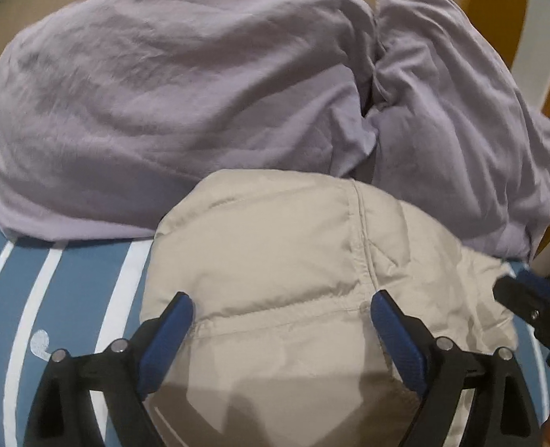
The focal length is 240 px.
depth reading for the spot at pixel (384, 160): 26 cm
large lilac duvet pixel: (165, 111)
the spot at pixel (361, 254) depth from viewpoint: 13 cm
